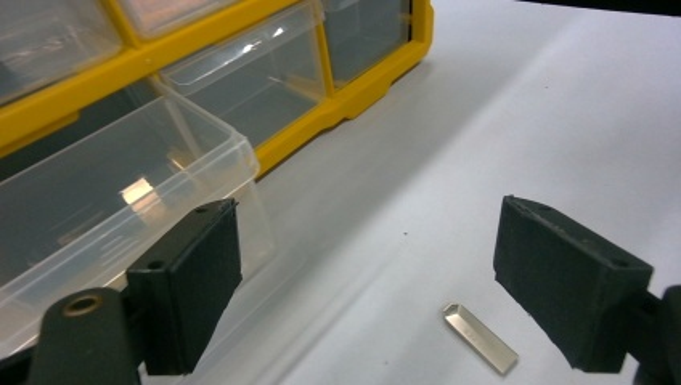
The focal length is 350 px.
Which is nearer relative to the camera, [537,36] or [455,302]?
[455,302]

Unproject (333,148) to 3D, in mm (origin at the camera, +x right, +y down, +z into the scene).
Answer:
(-6, -37, 287)

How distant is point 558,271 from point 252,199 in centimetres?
13.0

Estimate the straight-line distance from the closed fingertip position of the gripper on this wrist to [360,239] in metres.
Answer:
0.110

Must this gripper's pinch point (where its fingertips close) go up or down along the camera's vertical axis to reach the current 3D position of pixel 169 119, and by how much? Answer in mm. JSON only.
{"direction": "up", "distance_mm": 47}

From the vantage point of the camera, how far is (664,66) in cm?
30.2

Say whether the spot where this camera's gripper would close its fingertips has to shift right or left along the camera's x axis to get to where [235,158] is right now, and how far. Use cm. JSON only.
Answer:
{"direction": "left", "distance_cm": 5.0}

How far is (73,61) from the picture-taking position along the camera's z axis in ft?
0.523

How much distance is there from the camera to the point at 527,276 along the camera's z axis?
75mm

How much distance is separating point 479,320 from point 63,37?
238 mm

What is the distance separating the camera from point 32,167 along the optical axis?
0.507 feet

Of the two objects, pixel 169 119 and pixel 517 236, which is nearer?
pixel 517 236

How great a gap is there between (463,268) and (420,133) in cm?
12.6

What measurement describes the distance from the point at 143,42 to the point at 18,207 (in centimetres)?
9.8

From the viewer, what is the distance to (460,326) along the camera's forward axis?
0.176m

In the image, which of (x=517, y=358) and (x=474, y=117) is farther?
(x=474, y=117)

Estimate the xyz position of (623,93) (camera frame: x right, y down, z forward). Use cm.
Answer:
(23.3, -8.2, 28.4)

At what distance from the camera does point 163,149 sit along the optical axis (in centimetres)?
20.3

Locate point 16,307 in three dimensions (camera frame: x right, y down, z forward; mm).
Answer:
(-95, 33, 101)

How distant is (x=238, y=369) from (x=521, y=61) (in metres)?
0.355

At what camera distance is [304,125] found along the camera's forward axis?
0.895 ft

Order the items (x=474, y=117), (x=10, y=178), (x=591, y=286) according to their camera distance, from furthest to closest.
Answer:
(x=474, y=117) > (x=10, y=178) > (x=591, y=286)

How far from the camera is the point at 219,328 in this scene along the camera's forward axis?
193mm

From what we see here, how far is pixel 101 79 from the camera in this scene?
0.164m

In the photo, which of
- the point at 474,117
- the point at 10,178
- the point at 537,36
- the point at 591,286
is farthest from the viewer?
the point at 537,36

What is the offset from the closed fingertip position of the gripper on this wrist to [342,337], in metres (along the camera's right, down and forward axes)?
(-0.008, 0.068, 0.068)

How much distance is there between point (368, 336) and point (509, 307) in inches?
2.95
